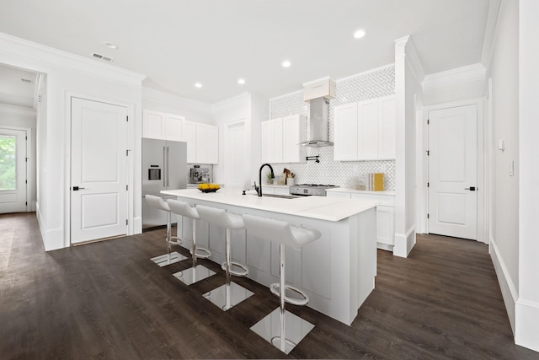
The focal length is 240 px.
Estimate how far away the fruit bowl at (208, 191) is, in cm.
332.0
